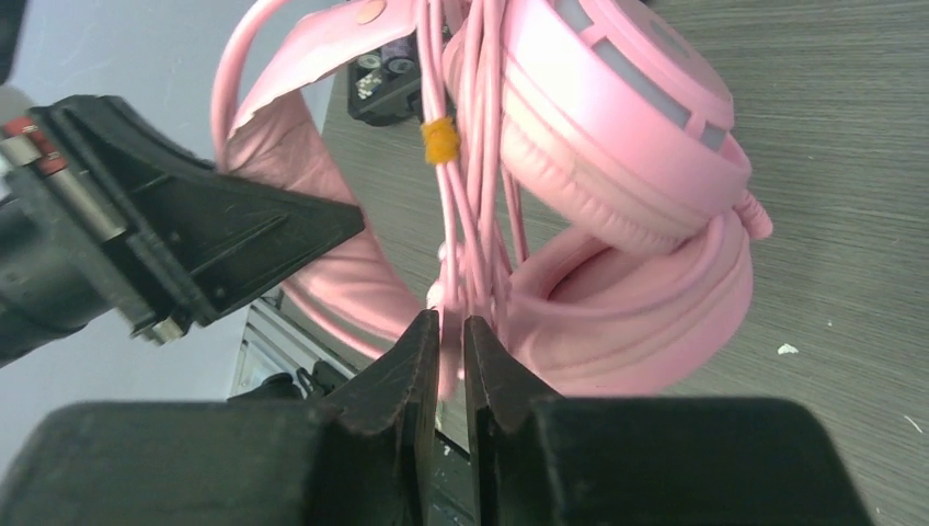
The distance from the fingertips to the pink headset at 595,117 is seven centimetres.
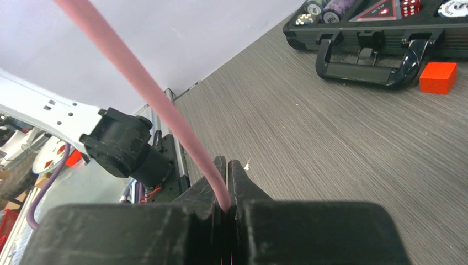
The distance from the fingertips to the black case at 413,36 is twenty-eight centimetres.
